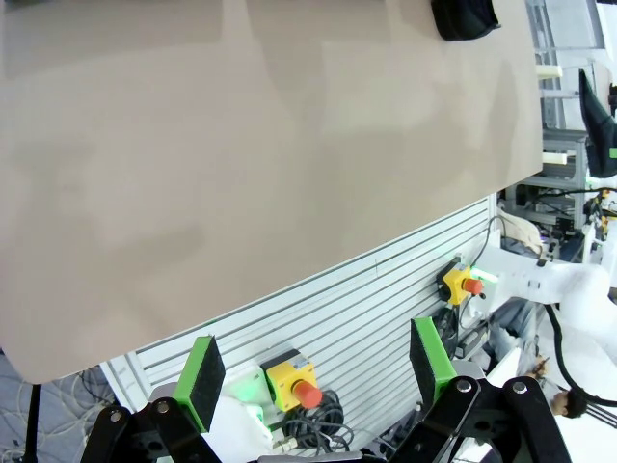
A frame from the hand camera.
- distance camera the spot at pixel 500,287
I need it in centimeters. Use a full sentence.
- From where the picture was taken, the spot at pixel 500,287 is about 84.4 centimeters away.
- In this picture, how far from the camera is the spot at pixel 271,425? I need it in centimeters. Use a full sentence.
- In camera coordinates, the spot at pixel 271,425 has a depth of 60.0 centimeters.
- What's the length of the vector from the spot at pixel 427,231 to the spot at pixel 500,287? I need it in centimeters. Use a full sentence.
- The straight-line distance between the spot at pixel 427,231 and the spot at pixel 500,287 is 29.4 centimeters.
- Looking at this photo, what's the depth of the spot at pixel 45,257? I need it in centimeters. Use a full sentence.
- Seen from the camera, the spot at pixel 45,257 lies at a depth of 24.7 centimeters.
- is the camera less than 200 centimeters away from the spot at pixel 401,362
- yes
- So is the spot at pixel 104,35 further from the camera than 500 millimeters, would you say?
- no
